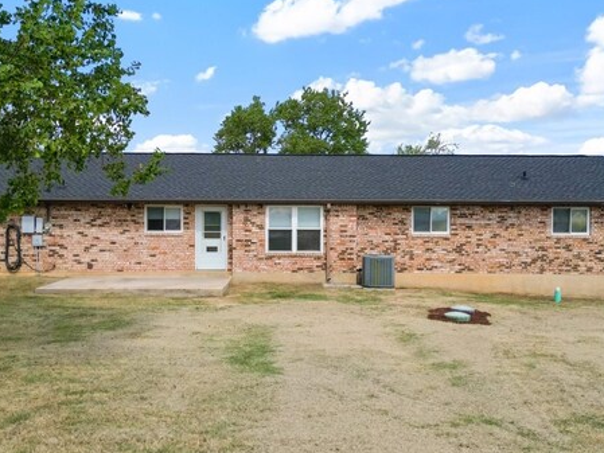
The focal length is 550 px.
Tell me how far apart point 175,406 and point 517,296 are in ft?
43.0

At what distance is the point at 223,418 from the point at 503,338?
20.7 ft

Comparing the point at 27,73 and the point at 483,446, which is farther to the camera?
the point at 27,73

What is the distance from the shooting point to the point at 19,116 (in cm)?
698

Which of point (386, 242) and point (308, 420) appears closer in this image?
point (308, 420)

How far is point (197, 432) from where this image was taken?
17.0 ft

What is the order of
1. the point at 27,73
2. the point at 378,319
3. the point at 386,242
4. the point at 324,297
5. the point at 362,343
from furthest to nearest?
the point at 386,242 → the point at 324,297 → the point at 378,319 → the point at 362,343 → the point at 27,73

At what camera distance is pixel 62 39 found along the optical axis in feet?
22.3

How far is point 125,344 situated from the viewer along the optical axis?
8775 millimetres

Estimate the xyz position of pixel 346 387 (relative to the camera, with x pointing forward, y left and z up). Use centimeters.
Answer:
(677, -55, -200)

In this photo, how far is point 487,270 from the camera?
56.0 ft

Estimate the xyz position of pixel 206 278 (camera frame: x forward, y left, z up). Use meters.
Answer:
(16.11, 2.83, -1.55)

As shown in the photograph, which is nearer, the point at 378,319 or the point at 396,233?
the point at 378,319

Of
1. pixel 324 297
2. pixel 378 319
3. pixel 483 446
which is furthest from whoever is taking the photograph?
pixel 324 297

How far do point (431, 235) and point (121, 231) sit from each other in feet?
31.7

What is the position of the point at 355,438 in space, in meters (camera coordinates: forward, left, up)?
(5.14, -0.51, -2.00)

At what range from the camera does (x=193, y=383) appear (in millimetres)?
6717

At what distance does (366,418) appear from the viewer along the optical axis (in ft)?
18.6

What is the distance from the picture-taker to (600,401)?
21.2ft

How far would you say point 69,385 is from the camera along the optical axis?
21.2 ft

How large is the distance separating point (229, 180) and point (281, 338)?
9602 mm

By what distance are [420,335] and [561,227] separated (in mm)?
9534

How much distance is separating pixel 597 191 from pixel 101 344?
15741 millimetres
